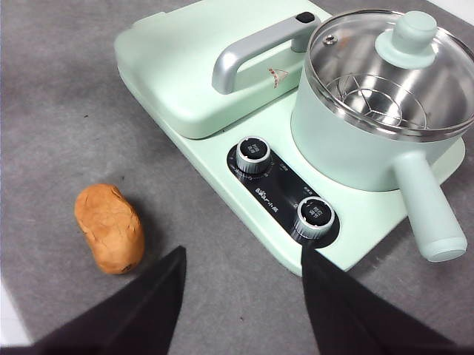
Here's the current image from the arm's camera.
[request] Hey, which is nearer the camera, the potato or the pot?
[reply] potato
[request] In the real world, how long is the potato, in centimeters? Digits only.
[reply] 9.1
